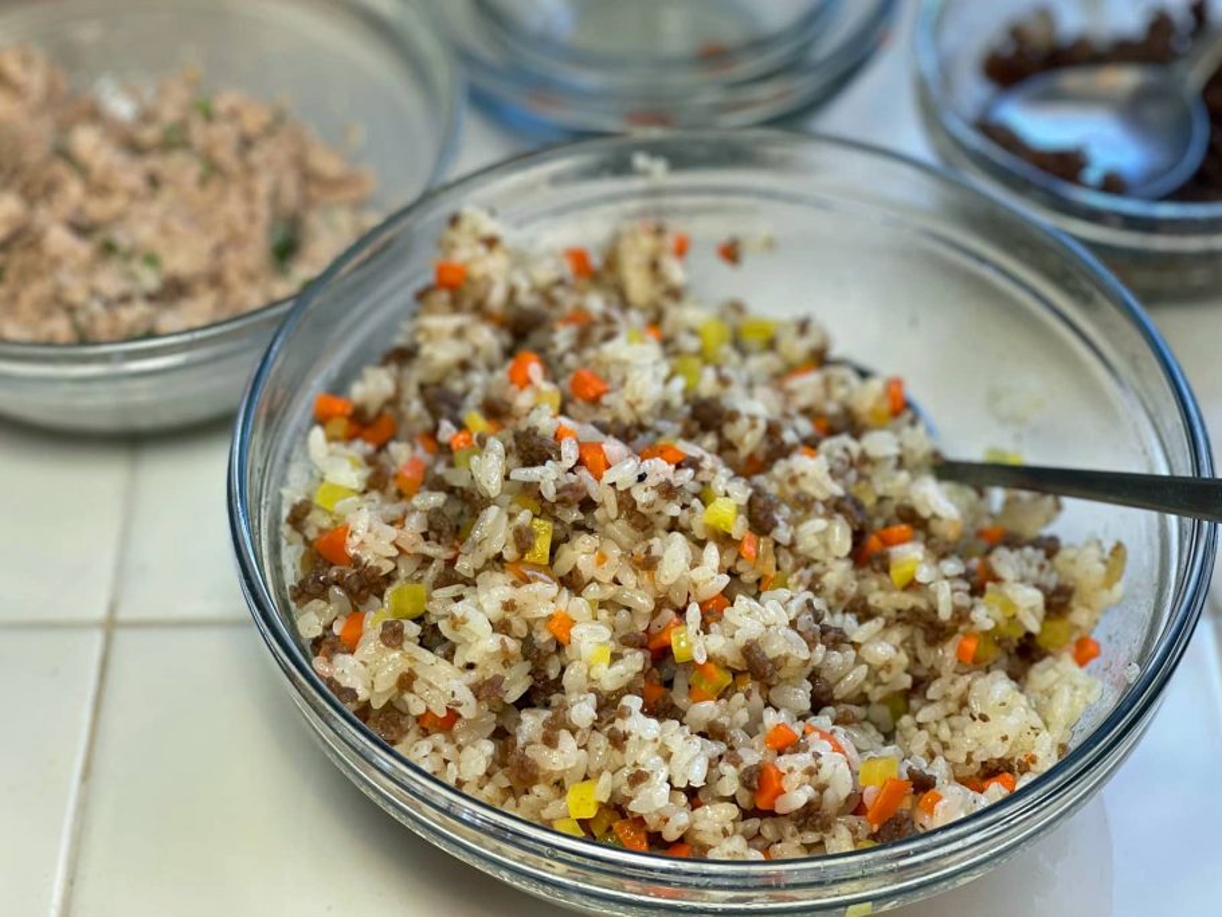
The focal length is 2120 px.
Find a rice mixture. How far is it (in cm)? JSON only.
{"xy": [673, 571], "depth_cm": 48.9}
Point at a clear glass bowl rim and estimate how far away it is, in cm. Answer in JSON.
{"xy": [729, 870], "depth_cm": 45.5}
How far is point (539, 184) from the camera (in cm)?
60.7
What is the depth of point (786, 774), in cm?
47.6
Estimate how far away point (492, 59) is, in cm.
69.4
